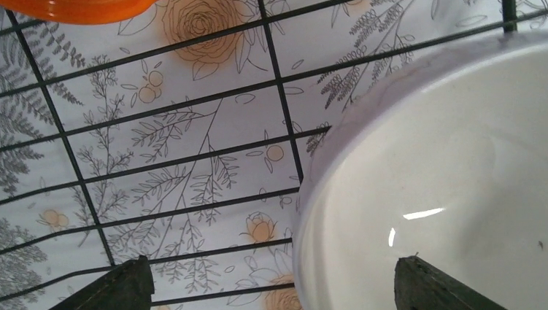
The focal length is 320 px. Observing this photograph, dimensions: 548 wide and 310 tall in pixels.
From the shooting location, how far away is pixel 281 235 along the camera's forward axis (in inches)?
7.37

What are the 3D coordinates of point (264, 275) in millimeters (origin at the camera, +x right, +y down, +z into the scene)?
(-6, 75, 194)

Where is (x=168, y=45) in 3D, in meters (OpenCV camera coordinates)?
(-0.056, -0.058, 0.166)

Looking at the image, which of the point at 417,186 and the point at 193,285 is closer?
the point at 417,186

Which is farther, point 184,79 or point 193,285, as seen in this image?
point 193,285

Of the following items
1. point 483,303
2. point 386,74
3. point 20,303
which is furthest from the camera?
point 20,303

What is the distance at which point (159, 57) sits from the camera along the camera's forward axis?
0.550 ft

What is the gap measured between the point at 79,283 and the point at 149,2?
194 mm

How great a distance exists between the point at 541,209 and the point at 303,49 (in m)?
0.155

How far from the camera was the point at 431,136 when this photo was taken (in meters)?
0.166

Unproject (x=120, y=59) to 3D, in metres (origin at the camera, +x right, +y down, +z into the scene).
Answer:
(-0.083, -0.052, 0.169)

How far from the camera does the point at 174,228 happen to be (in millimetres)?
191

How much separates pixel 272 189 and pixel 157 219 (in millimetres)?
73

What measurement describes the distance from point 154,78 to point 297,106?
7.9 cm

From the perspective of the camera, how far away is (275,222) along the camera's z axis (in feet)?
0.608

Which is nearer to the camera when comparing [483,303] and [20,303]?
[483,303]

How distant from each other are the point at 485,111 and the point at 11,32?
0.256 m

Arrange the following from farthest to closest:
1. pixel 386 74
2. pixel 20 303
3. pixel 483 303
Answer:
pixel 20 303 → pixel 386 74 → pixel 483 303

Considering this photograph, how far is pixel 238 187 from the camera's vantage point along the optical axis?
0.596 ft

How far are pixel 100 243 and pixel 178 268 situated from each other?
0.173 ft

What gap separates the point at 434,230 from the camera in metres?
0.175

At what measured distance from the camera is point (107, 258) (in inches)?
7.86

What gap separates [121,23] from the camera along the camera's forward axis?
0.165 m
